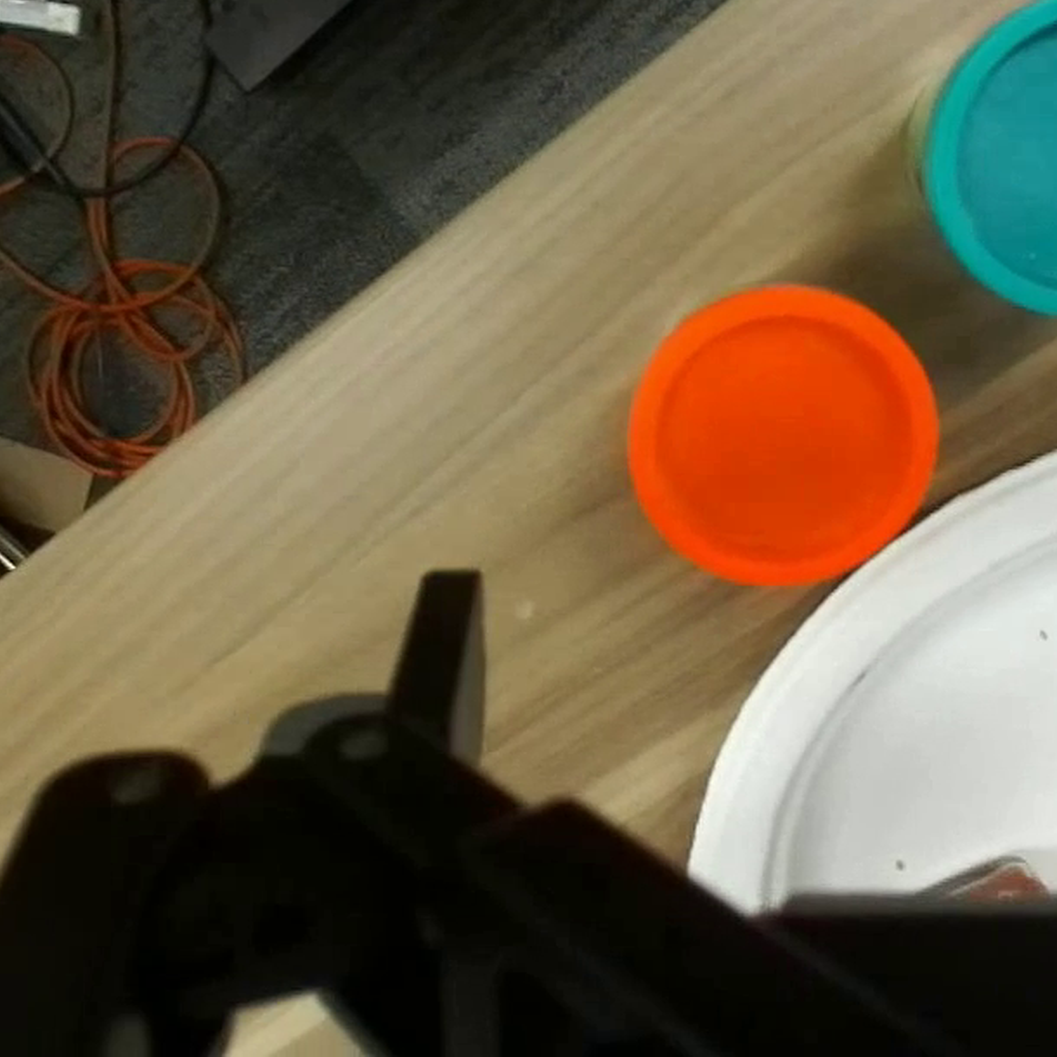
Can you tell whether the orange lid at pixel x=785, y=404 is broader than 4 cm? Reply YES or NO.
=> YES
whats closer to the camera the orange lid at pixel x=785, y=404 or the white plate at pixel x=948, y=742
=> The orange lid
